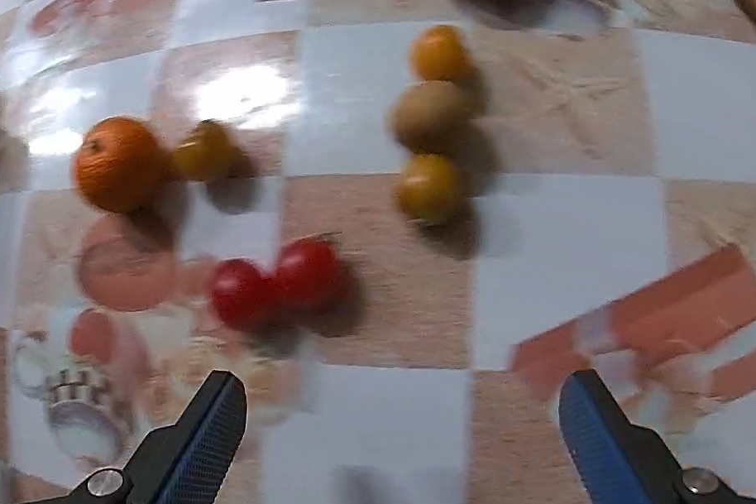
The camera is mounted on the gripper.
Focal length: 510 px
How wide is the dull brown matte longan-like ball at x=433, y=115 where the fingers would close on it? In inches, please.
1.0 inches.
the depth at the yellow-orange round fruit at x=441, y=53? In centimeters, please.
15.8 centimeters.
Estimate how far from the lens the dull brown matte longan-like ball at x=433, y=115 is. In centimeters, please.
14.9 centimeters.
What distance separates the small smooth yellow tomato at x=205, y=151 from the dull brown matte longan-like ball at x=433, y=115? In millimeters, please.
76 millimeters.
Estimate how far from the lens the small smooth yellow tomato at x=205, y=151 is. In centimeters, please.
16.0 centimeters.
